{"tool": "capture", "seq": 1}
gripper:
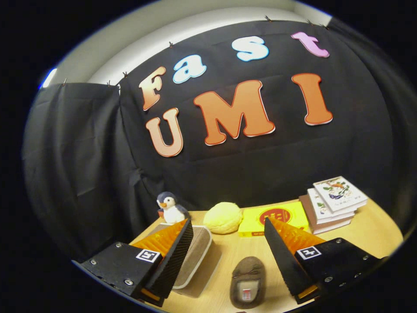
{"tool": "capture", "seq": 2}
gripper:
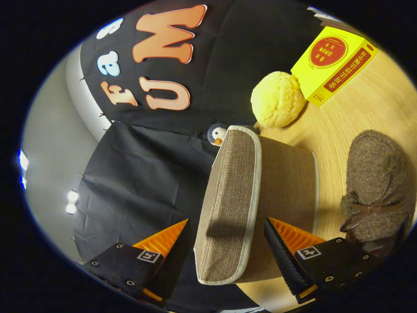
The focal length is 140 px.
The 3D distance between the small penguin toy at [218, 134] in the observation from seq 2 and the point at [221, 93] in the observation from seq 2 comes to 261 mm.
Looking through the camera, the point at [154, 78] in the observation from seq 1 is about 836 mm away.
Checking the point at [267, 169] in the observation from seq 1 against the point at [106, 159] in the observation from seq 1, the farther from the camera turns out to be the point at [106, 159] in the observation from seq 1.
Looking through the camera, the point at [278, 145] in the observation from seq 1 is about 612 mm away.
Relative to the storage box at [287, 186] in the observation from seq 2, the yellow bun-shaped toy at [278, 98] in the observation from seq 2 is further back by 81 mm.
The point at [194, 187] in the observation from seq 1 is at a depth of 846 mm.
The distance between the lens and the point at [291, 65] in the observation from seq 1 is 486 mm.
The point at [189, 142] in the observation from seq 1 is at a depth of 794 mm.
